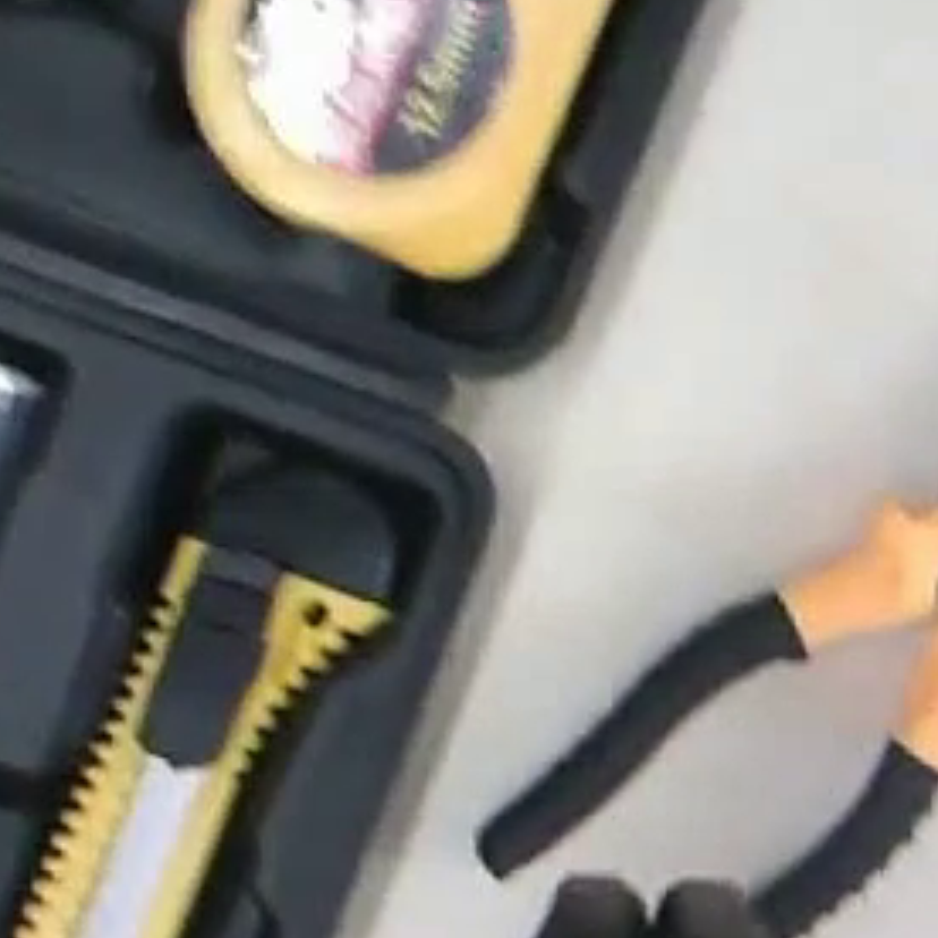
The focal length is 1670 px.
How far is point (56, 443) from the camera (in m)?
0.262
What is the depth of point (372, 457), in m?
0.264
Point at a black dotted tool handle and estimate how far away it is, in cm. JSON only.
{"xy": [752, 637], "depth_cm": 28.4}
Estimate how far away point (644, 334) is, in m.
0.290
